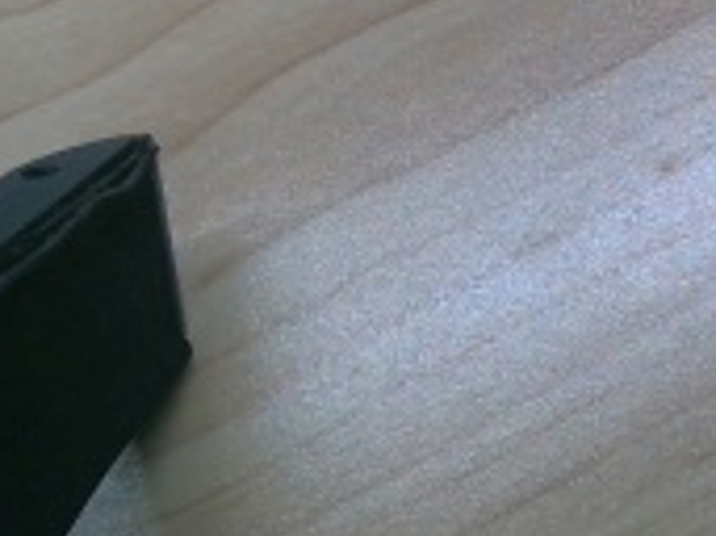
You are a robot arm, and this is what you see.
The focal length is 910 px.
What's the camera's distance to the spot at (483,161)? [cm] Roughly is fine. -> 11
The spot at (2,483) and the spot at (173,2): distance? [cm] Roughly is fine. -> 7
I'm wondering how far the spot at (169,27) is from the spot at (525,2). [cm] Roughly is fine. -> 4
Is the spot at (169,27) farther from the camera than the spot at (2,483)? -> yes
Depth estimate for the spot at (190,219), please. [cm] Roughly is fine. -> 11
